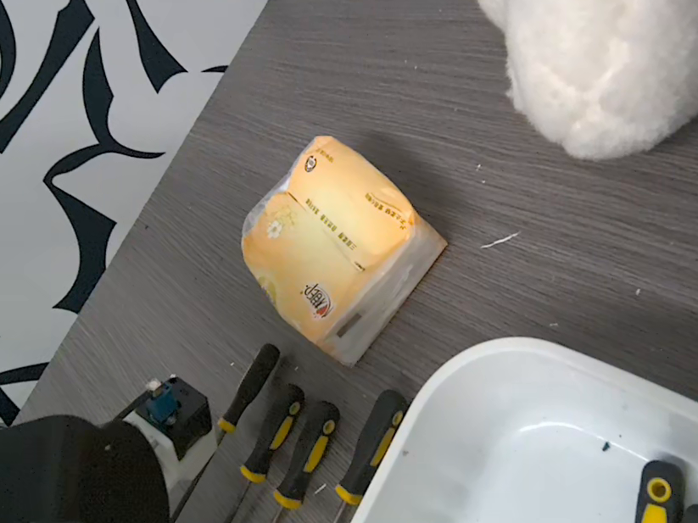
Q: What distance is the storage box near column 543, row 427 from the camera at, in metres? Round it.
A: 0.26 m
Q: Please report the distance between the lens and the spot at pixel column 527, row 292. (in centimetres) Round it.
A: 31 cm
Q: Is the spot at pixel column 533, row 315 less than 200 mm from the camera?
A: no
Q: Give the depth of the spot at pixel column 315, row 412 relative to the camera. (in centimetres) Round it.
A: 34 cm
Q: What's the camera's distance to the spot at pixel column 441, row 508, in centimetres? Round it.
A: 26 cm
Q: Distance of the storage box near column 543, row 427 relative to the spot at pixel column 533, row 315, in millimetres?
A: 60 mm
